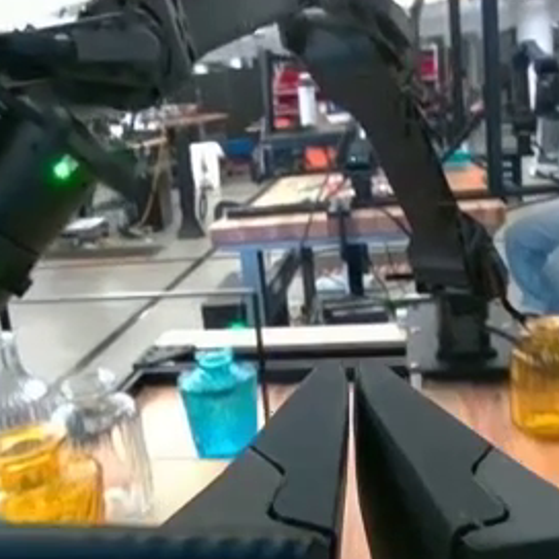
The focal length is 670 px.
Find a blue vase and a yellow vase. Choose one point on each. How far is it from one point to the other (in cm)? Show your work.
Blue vase: at (218, 385), depth ≈ 56.9 cm
Yellow vase: at (547, 399), depth ≈ 57.2 cm
Difference across the image ≈ 28.3 cm
Depth difference = 57.2 - 56.9 = 0.3 cm
Distance = √(difference across the image² + depth difference²) = √(28.3² + 0.3²) = 28.3 cm
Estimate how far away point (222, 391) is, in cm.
56.8
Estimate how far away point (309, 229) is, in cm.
177.4
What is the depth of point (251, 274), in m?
1.844
